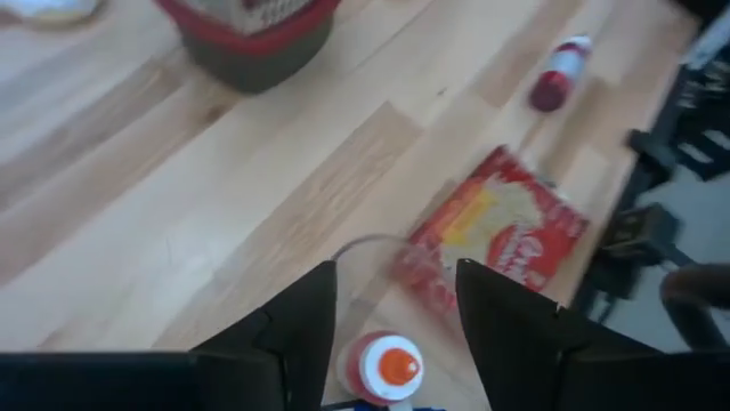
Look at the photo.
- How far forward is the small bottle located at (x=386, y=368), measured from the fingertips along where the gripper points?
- 33 millimetres ahead.
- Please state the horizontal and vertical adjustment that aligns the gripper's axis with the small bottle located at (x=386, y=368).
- It's 2 millimetres left and 67 millimetres down.
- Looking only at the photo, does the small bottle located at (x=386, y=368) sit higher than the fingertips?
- No.
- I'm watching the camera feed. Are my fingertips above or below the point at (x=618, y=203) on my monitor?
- The fingertips appear below the point at (x=618, y=203) in the image.
